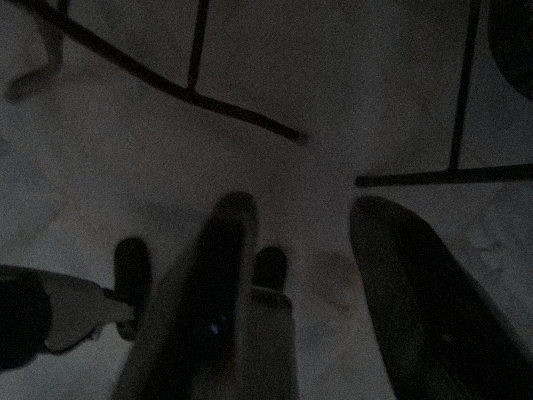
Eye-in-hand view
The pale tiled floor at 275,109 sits 27 inches from the camera.
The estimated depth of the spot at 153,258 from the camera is 26 inches.
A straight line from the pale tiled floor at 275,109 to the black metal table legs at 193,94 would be 8 inches long.
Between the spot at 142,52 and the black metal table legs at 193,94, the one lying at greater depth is the spot at 142,52.
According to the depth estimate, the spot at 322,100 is 27 inches from the camera.
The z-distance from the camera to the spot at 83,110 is 28 inches.
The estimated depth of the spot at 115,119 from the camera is 27 inches.
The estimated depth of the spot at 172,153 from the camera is 27 inches.
